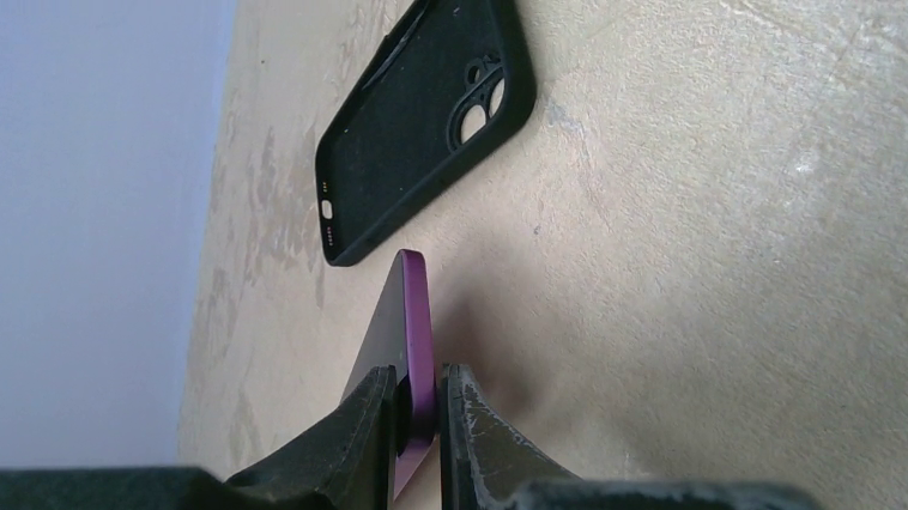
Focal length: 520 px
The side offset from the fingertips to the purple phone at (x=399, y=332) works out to 0.7 cm to the left.
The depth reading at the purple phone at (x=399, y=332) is 15.2 cm.
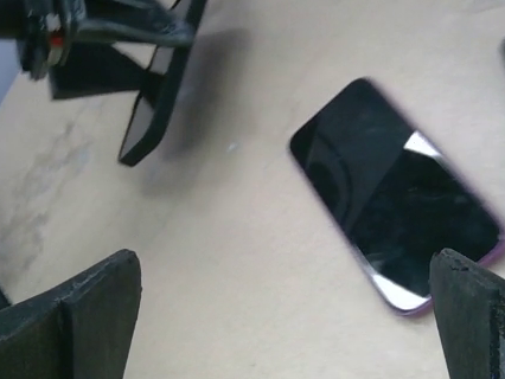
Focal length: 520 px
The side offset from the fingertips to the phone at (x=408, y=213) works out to 6.5 cm to the right.
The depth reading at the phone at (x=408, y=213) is 27.7 cm.
